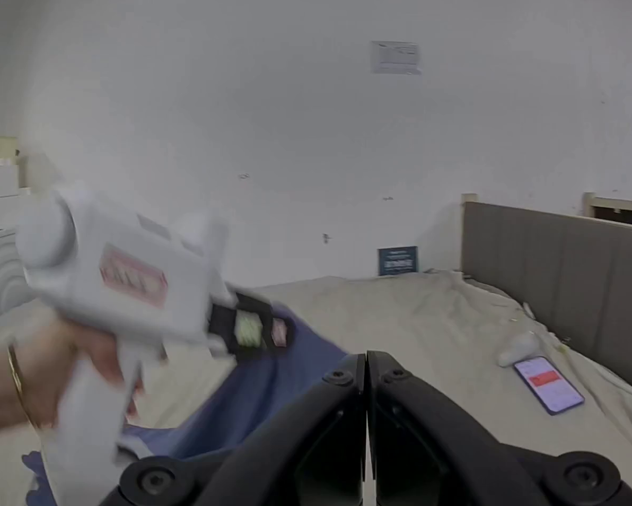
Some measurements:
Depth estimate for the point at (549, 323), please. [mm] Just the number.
573
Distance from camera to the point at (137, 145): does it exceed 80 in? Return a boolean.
False
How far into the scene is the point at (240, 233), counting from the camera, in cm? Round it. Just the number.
128
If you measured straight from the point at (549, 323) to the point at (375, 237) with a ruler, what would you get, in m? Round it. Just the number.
0.80
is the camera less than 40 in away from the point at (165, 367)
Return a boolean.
True
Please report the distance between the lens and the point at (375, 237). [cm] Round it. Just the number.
126
